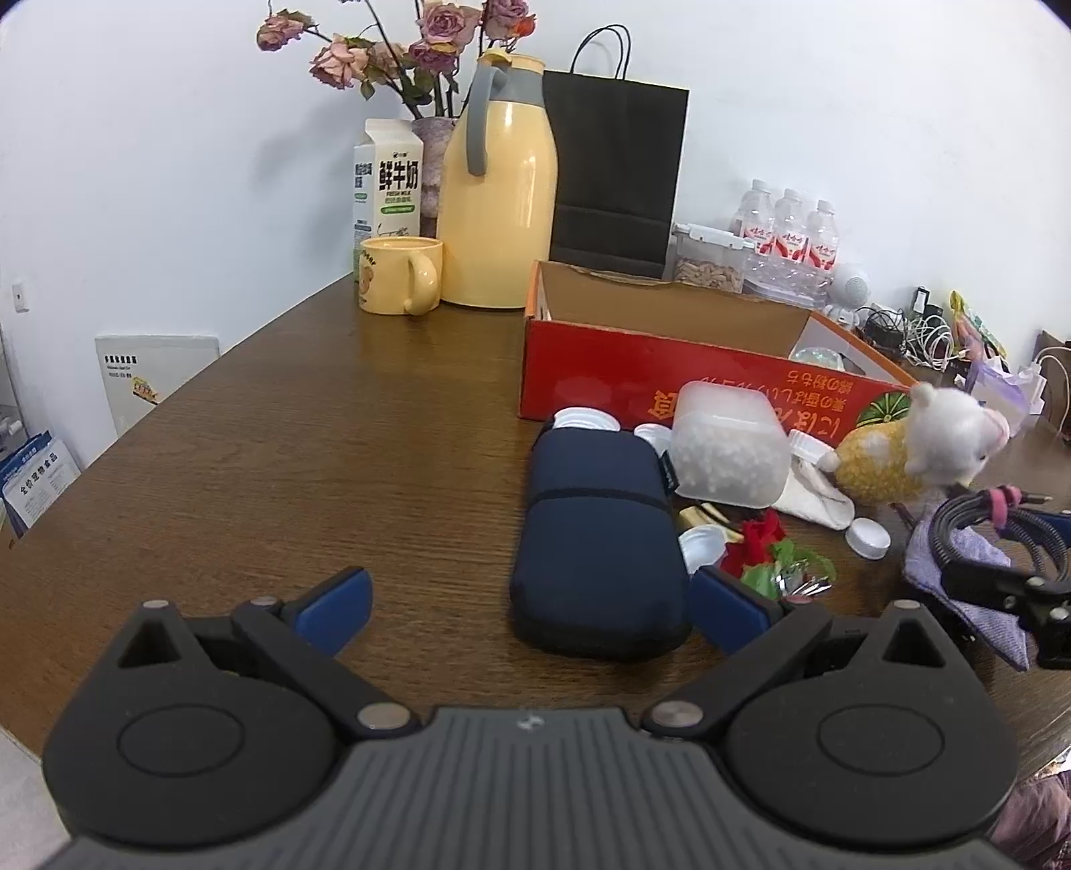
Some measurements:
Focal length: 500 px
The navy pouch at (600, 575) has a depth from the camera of 7.3 in.
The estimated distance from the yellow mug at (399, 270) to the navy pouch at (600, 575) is 16.5 in.
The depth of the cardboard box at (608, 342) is 11.9 in.
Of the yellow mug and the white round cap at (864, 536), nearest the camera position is the white round cap.
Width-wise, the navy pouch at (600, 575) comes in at 2.6 in.
